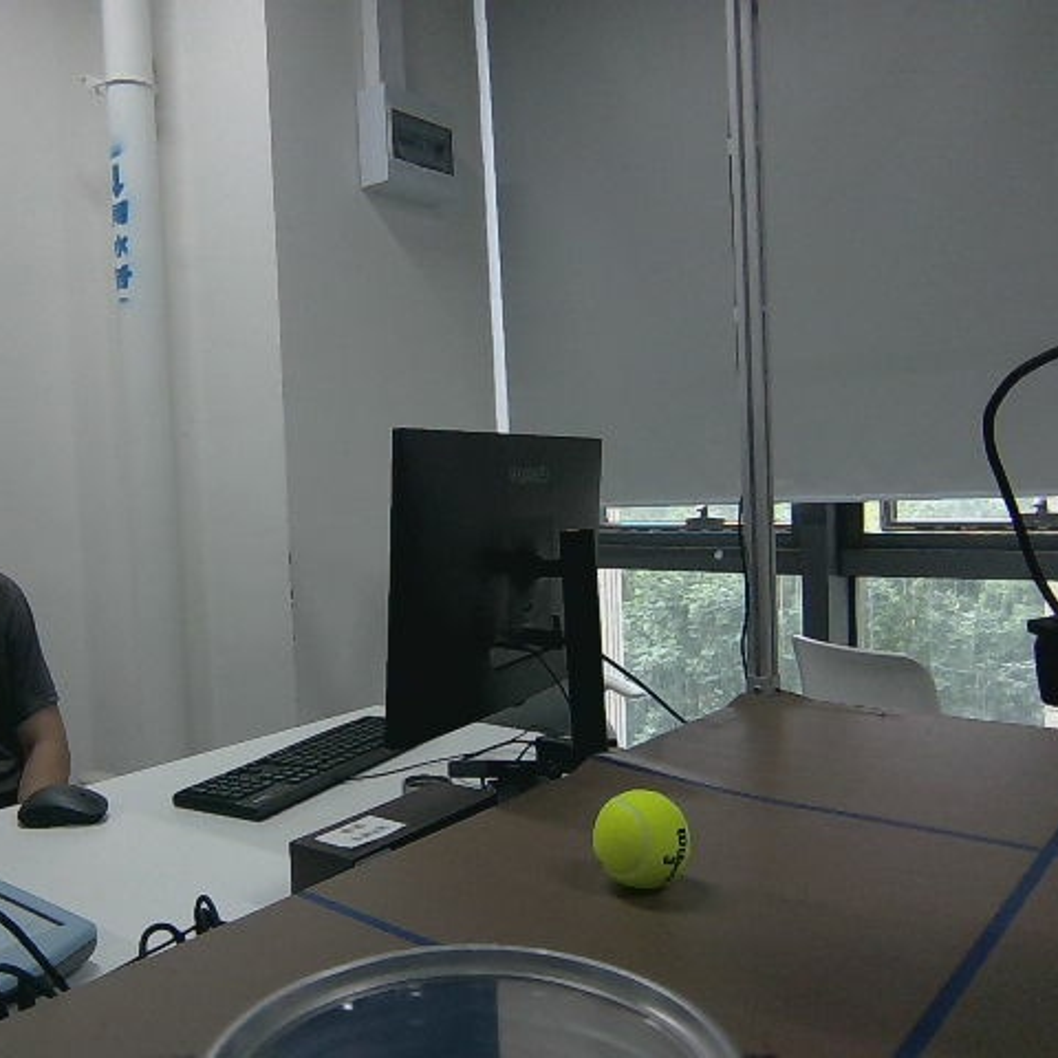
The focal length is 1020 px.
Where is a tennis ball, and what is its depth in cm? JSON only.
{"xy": [640, 827], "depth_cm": 71.5}
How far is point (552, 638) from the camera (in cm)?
124.4
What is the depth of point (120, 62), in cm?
245.2
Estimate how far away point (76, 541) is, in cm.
262.7
